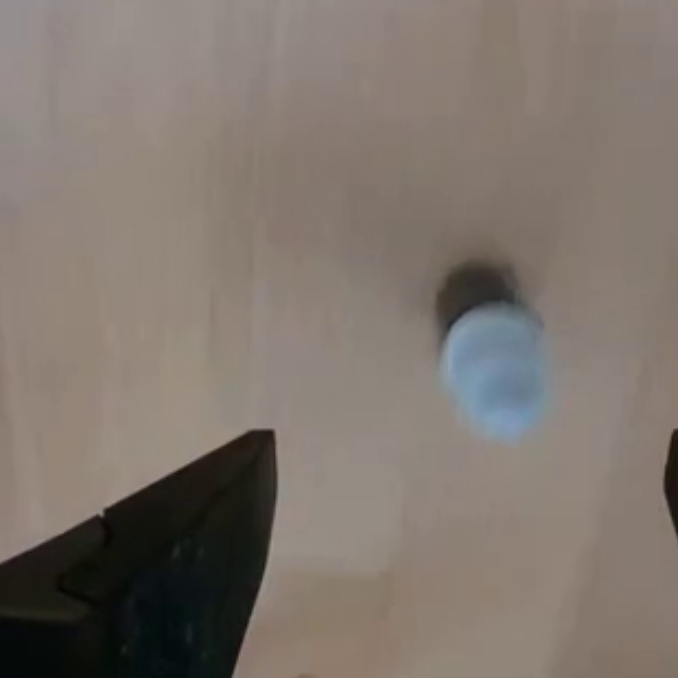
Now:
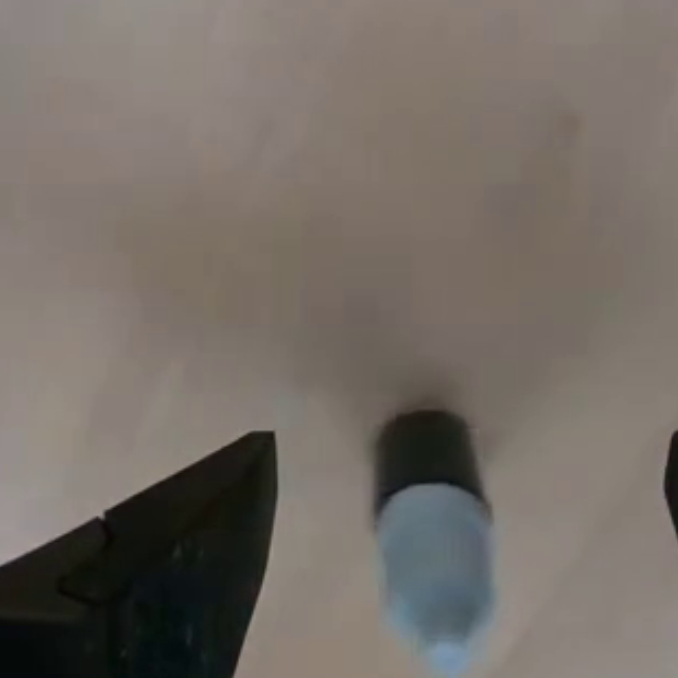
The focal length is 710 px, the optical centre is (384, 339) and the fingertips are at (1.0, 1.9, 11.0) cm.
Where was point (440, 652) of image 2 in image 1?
[499, 414]
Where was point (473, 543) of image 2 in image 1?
[524, 342]
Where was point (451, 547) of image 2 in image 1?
[505, 347]
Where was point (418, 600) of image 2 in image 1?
[481, 385]
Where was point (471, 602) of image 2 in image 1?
[527, 386]
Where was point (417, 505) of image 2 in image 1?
[473, 323]
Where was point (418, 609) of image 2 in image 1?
[482, 391]
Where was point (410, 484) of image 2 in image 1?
[463, 317]
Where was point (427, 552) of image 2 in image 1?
[486, 356]
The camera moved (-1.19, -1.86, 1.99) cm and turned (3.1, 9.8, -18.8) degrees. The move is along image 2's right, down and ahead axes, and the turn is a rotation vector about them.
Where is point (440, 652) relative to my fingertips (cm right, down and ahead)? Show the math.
Same point in image 1: (499, 414)
Lens distortion: small
Without the rotation = (499, 414) rotated by (-3.1, -9.8, 18.8) degrees = (343, 465)
Disparity in y = 465 - 652 = -187 px
Pixels from centre = 465 - 339 = 126 px
Depth = (focal length * move down - pixels from centre * move ahead) / disparity = (710 * (-1.86) - 126 * 1.99) / (-187) = (-1320.6 - 250.74) / (-187) = -1571.34 / (-187) = 8.4 cm
Right of the camera = (x - centre x) * depth / focal length = (440 - 384) * 8.4 / 710 = 0.7 cm
Down from the camera = (y - centre y) * depth / focal length = (652 - 339) * 8.4 / 710 = 3.7 cm
From the fingertips = (right, down, depth) - fingertips = (0.7, 3.7, 8.4) - (1.0, 1.9, 11.0) = (-0.3, 1.8, -2.6) cm
Between the fingers? maybe
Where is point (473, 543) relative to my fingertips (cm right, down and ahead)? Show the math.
Same point in image 1: (524, 342)
Lens distortion: small
Without the rotation = (524, 342) rotated by (-3.1, -9.8, 18.8) degrees = (389, 404)
Disparity in y = 404 - 543 = -139 px
Pixels from centre = 404 - 339 = 65 px
Depth = (focal length * move down - pixels from centre * move ahead) / disparity = (710 * (-1.86) - 65 * 1.99) / (-139) = (-1320.6 - 129.35) / (-139) = -1449.95 / (-139) = 10.4 cm
Right of the camera = (x - centre x) * depth / focal length = (473 - 384) * 10.4 / 710 = 1.3 cm
Down from the camera = (y - centre y) * depth / focal length = (543 - 339) * 10.4 / 710 = 3.0 cm
From the fingertips = (right, down, depth) - fingertips = (1.3, 3.0, 10.4) - (1.0, 1.9, 11.0) = (0.3, 1.1, -0.6) cm
Between the fingers? yes
